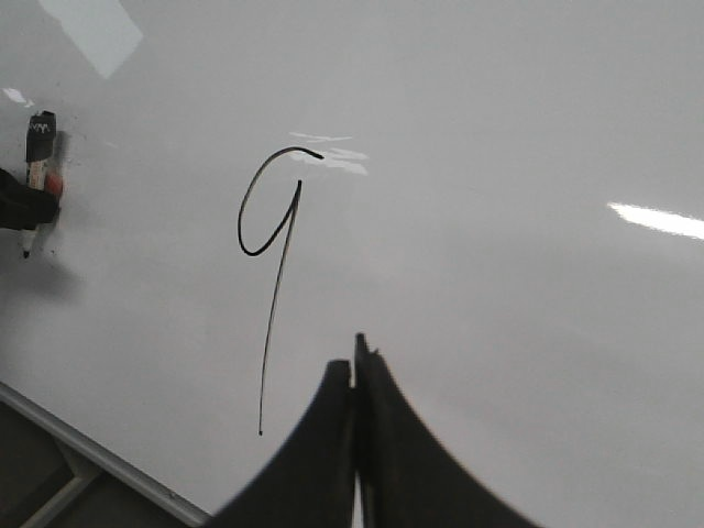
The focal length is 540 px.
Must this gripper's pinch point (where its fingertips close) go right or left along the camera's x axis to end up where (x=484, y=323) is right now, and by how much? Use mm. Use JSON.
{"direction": "right", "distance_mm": 82}

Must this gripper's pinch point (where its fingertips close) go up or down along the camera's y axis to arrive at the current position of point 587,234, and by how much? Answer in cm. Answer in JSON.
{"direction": "up", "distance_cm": 4.1}

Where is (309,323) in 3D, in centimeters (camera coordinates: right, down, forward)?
(-2.9, 5.4, 40.3)

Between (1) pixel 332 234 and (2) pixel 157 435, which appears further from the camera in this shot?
(2) pixel 157 435

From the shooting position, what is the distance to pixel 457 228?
34.9 centimetres

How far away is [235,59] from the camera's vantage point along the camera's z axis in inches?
17.14

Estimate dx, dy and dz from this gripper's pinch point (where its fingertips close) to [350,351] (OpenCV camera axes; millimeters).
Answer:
(-2, 40, 270)

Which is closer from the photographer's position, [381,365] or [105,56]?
[381,365]

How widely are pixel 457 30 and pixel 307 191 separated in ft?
0.494

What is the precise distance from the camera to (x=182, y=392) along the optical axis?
464mm

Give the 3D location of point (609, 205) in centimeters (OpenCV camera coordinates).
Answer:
(14.7, -2.6, 30.6)

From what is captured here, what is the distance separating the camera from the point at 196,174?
1.498 ft

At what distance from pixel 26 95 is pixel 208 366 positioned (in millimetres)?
340

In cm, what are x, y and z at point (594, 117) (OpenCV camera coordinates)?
(14.0, -7.6, 31.1)

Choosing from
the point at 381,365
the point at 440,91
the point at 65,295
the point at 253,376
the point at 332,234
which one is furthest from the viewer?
the point at 65,295

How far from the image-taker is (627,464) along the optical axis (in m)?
0.299

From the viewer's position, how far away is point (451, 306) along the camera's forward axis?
350mm

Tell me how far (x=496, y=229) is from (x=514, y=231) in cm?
1.1

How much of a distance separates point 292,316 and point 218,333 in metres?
0.075

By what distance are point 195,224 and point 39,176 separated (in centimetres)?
18.0

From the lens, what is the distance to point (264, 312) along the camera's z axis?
423mm

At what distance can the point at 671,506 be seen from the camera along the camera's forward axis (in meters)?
0.289

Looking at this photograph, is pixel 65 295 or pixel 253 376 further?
pixel 65 295

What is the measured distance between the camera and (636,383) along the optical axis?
29.8 cm

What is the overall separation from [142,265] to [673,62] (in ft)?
1.387

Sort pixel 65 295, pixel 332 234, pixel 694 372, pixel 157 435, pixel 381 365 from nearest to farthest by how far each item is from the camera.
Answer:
pixel 381 365, pixel 694 372, pixel 332 234, pixel 157 435, pixel 65 295

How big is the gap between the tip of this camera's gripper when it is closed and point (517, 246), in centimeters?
23.9
